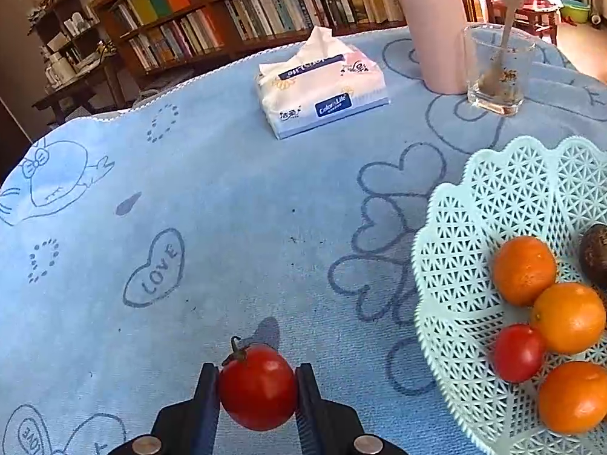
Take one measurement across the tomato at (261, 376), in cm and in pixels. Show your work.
True size ~ 2.8 cm
Opposite edges: (247, 428), (270, 346)
Size in pixels = sqrt((270 - 247)**2 + (428 - 346)**2) = 85 px
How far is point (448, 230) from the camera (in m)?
0.18
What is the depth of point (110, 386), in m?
0.26
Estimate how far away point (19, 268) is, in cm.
38.7
